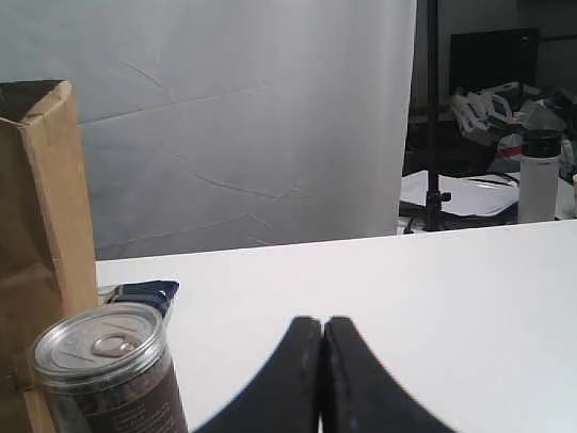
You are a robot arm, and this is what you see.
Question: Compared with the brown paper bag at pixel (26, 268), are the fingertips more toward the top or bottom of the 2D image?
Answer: bottom

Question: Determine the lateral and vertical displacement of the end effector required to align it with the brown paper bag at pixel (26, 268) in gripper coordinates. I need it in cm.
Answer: left: 19.4 centimeters and down: 7.2 centimeters

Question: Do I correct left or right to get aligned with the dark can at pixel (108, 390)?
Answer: left

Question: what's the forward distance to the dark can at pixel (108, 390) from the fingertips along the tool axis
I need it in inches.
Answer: approximately 5.1 inches

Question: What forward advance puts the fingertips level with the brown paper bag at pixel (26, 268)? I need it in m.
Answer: approximately 0.230 meters

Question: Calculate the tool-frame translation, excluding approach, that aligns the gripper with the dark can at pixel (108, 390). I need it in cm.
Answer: left: 10.7 centimeters and down: 9.7 centimeters

